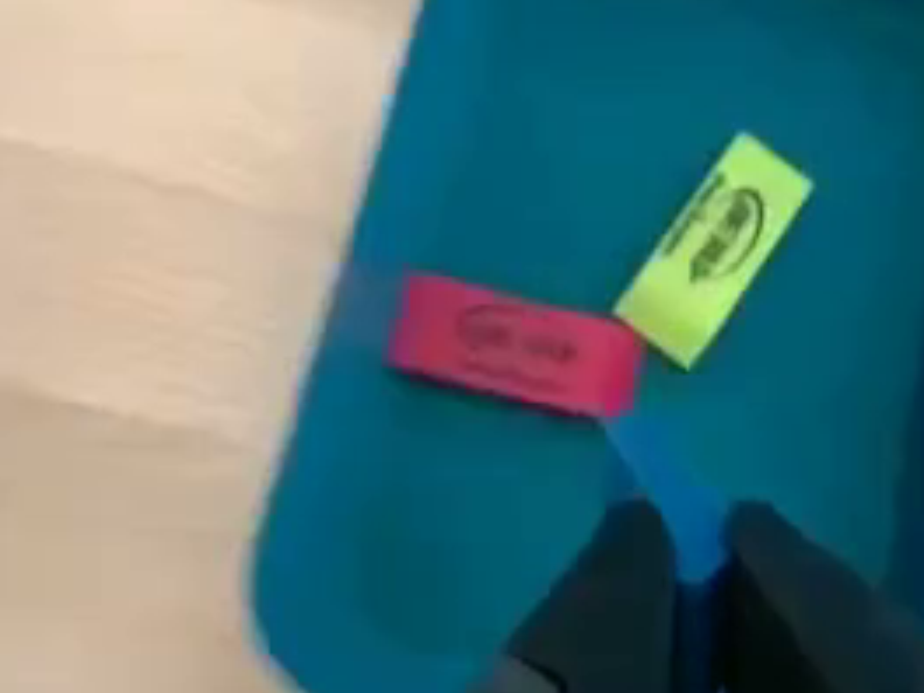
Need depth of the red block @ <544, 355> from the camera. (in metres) 0.23 m
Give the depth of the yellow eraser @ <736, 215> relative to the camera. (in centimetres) 25 cm
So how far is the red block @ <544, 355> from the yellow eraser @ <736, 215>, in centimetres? 5 cm
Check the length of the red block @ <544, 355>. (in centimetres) 5 cm
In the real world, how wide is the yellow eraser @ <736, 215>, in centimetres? 2 cm
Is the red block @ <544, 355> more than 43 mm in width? nope
